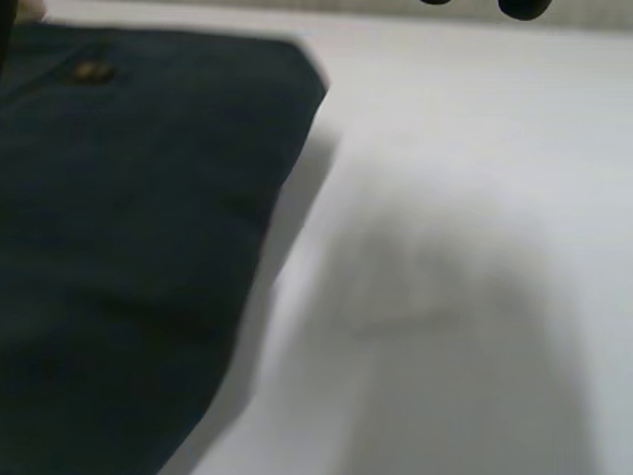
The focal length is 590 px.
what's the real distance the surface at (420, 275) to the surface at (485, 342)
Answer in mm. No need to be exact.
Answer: About 39 mm, straight-line.
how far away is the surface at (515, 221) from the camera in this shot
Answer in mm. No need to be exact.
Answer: Maybe 269 mm.
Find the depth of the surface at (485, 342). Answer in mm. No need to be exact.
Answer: Maybe 204 mm.
